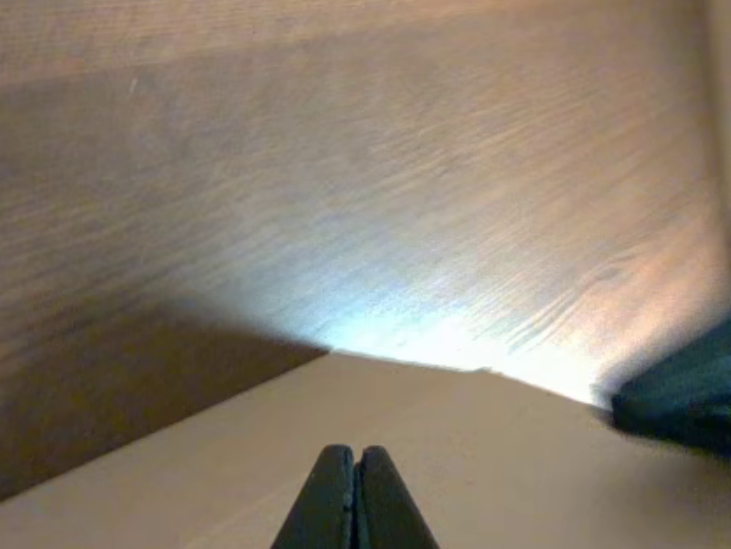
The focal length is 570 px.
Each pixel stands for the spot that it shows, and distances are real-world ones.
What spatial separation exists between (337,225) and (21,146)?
0.165 meters

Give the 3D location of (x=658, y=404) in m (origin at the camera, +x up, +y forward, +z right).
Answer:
(-0.038, 0.164, 0.085)

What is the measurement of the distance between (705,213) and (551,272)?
0.436m

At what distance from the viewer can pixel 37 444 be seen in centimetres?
22.9

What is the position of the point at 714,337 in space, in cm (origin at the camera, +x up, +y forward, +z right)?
(-1.8, 16.5, 10.2)

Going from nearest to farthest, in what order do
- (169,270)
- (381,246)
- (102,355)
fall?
(102,355) → (169,270) → (381,246)

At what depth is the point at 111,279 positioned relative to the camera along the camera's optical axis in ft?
0.813

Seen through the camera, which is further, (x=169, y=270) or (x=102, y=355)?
(x=169, y=270)

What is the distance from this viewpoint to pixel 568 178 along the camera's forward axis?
0.520m

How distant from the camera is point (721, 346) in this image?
6.36 inches

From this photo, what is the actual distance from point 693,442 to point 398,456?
0.319 ft

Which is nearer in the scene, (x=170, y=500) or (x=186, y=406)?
(x=170, y=500)

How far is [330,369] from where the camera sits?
12.08 inches

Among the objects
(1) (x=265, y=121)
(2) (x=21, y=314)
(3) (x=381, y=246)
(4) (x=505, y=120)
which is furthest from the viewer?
(4) (x=505, y=120)

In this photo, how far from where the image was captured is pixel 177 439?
0.252 metres

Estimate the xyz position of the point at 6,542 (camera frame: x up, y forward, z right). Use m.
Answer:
(-0.092, 0.195, -0.124)

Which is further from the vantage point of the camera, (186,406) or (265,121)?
(265,121)

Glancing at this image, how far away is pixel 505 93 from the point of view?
17.77 inches

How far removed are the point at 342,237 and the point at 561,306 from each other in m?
0.261

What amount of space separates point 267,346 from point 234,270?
44mm

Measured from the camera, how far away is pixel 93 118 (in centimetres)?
24.3

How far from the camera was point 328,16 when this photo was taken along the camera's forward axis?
1.080 feet

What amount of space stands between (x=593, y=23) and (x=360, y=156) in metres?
0.354
